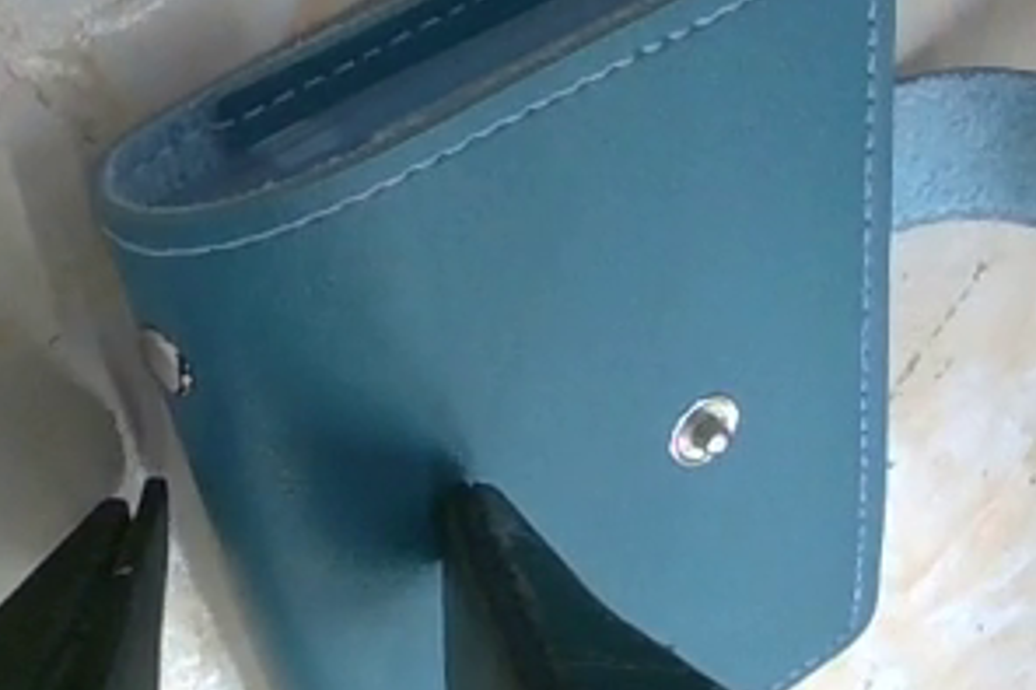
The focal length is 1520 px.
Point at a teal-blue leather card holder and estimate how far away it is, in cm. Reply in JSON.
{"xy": [505, 229], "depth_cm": 13.2}
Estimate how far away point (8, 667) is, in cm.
9.6
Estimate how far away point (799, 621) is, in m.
0.18
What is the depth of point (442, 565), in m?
0.14
